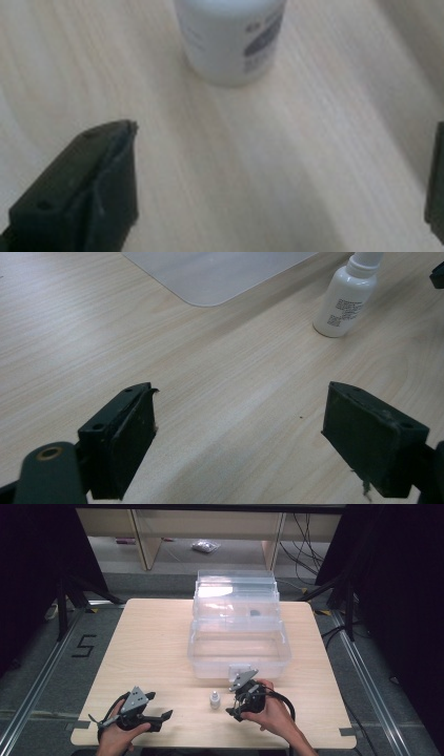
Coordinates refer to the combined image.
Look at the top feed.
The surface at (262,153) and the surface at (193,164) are 2.2cm apart.
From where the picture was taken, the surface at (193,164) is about 15.4cm away.
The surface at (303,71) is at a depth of 16.1cm.
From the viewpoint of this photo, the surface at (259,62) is 14.5cm away.
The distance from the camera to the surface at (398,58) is 16.1cm.
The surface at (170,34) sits 16.5cm from the camera.
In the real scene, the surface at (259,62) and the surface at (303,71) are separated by 2.2cm, point to point.
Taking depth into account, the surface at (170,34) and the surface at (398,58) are 7.8cm apart.
